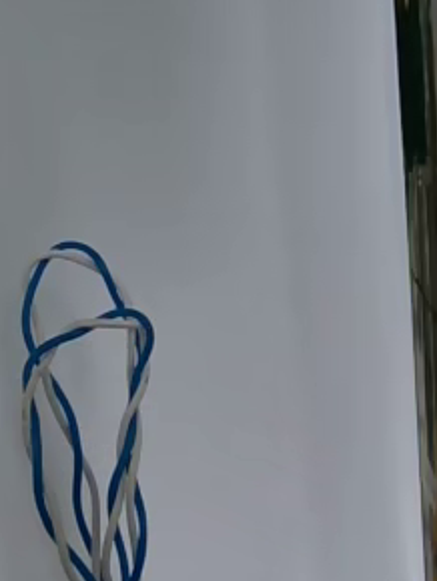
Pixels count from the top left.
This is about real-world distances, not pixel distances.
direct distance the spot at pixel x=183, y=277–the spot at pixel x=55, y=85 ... 1.7 in
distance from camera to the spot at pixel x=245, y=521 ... 6.5 in
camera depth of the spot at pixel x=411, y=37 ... 6.0 in
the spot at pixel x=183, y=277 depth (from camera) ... 6.1 in
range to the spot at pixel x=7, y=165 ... 5.7 in
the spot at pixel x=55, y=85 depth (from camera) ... 5.6 in
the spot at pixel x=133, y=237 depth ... 5.9 in
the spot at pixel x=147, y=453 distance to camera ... 6.3 in
